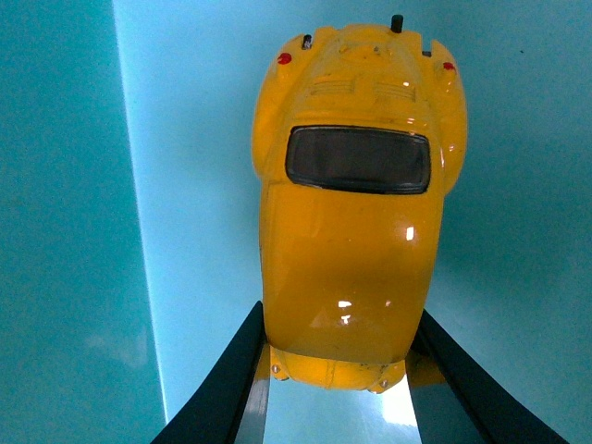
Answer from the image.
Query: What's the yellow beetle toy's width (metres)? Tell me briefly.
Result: 0.035m wide.
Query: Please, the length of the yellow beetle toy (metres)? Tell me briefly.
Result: Looks like 0.082m.
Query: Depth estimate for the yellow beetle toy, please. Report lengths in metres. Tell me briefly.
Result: Roughly 0.067m from the viewpoint.
